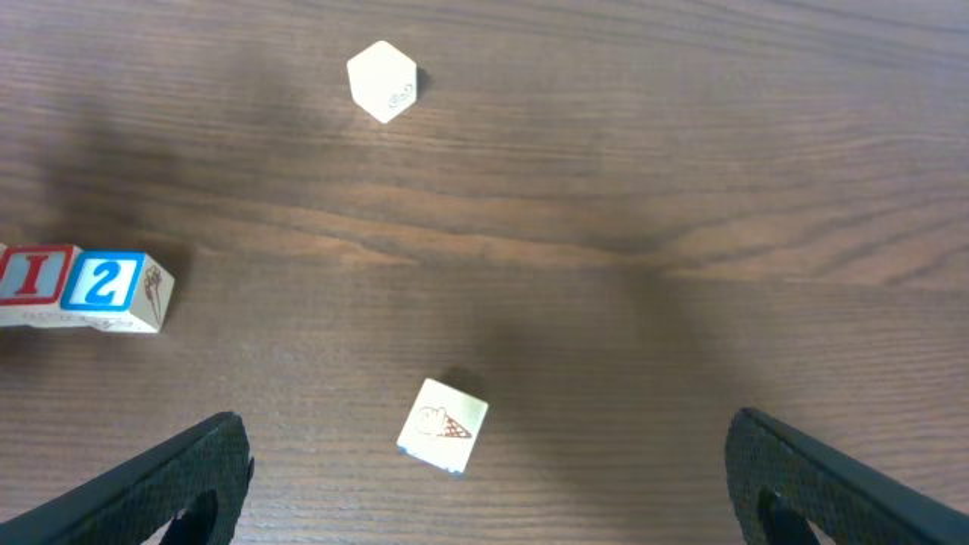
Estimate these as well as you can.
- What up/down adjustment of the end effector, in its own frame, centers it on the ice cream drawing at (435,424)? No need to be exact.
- down by 0.07 meters
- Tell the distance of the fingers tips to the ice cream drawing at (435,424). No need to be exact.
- 0.12 meters
